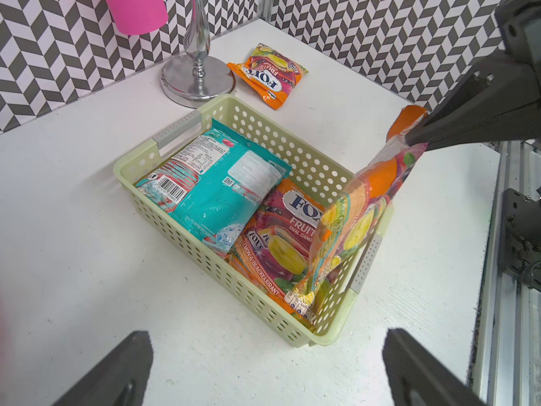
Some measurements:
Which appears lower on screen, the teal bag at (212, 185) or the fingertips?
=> the fingertips
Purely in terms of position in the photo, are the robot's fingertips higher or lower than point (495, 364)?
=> higher
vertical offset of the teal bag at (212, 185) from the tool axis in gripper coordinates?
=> down 0.071 m
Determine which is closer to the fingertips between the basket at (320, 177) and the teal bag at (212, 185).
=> teal bag
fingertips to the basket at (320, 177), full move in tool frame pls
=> right 0.105 m, then down 0.088 m, then forward 0.303 m
